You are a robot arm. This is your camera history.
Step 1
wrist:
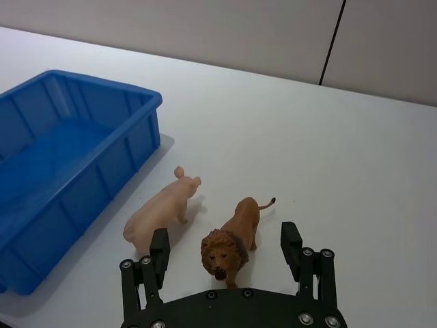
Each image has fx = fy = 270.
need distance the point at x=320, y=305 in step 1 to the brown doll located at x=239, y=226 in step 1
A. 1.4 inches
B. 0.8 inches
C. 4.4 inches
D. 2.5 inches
C
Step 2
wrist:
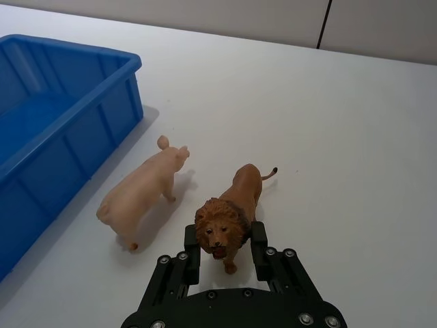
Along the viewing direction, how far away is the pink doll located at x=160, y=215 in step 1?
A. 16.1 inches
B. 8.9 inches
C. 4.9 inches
B
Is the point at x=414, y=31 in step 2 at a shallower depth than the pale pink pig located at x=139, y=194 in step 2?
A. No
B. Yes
A
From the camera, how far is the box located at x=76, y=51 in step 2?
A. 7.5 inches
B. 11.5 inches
B
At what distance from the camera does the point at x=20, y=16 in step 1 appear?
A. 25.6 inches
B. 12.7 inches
A
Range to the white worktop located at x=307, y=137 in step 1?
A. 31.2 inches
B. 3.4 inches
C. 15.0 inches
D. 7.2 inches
C
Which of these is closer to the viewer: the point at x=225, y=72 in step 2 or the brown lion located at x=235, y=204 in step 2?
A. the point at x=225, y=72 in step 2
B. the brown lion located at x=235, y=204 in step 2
B
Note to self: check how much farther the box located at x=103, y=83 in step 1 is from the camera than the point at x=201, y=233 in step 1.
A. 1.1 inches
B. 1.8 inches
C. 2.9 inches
C
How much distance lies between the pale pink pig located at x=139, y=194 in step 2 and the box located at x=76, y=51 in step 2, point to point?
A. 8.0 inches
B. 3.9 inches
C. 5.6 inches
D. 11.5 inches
A
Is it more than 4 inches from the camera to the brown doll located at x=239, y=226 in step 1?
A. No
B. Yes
B
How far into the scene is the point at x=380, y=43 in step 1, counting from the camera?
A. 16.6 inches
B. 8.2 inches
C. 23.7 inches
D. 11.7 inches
A
